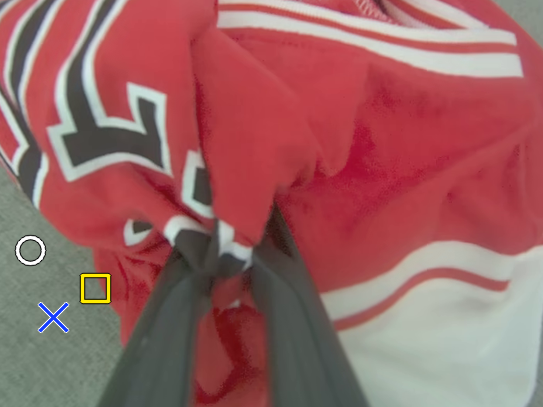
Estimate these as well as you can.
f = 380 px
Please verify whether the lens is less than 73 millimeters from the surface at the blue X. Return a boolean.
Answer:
false
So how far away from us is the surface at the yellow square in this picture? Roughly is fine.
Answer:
about 124 millimeters
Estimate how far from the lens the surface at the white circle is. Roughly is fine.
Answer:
about 123 millimeters
